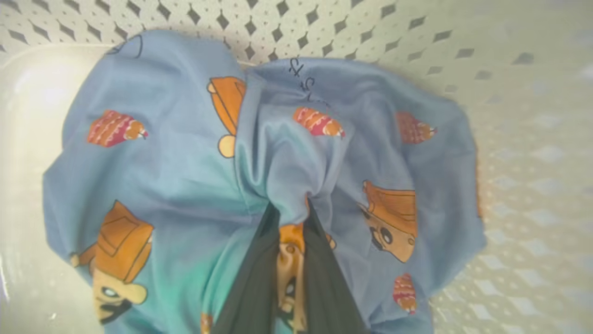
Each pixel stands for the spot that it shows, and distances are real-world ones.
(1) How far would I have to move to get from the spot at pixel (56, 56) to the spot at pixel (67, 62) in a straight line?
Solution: Around 4 mm, point to point.
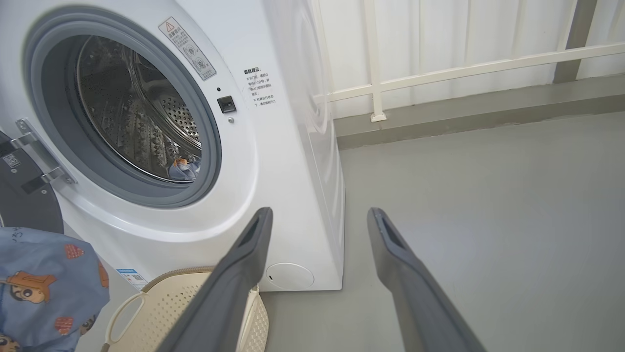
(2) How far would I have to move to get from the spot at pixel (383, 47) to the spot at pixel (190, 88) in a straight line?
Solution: Around 938 mm, point to point.
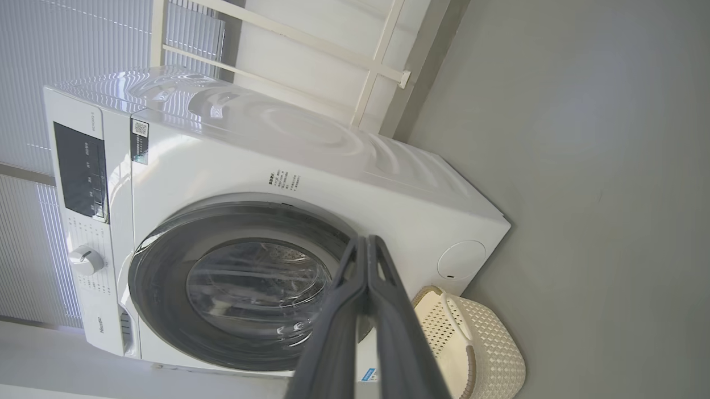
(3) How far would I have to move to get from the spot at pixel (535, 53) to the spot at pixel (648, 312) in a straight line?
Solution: Around 561 mm, point to point.
